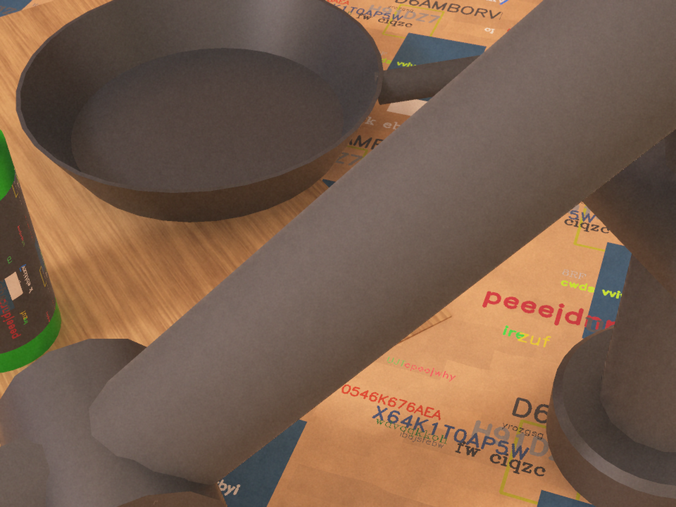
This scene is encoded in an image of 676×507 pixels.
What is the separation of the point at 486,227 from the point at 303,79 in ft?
1.381

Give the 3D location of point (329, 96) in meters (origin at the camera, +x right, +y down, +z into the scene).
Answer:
(-0.006, -0.111, 0.725)

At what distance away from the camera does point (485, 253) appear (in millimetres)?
349

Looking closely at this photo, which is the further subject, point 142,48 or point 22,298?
point 142,48

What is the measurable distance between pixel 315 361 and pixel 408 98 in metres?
0.337

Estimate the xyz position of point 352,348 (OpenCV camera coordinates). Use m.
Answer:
(0.005, 0.034, 0.369)

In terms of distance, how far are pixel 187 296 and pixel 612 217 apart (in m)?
0.271

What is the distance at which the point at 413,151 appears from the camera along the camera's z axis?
13.64 inches

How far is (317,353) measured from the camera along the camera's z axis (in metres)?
0.369

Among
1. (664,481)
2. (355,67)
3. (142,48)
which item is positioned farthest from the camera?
(142,48)

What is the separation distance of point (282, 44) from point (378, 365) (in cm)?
30.3

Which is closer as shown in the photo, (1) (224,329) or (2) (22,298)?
(1) (224,329)

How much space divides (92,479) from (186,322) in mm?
70

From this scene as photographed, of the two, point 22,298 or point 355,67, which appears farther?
point 355,67

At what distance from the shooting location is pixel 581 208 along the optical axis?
2.105 ft

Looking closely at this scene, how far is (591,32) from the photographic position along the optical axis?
317mm

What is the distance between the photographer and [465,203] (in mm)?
338

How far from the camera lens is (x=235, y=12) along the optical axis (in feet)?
2.508

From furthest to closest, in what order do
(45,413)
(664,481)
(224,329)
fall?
(664,481), (45,413), (224,329)

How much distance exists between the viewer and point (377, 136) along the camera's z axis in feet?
2.294

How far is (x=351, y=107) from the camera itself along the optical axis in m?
0.698

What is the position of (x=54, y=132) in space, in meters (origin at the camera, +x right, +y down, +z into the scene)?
(-0.187, -0.080, 0.679)

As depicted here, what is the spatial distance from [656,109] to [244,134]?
0.411 metres
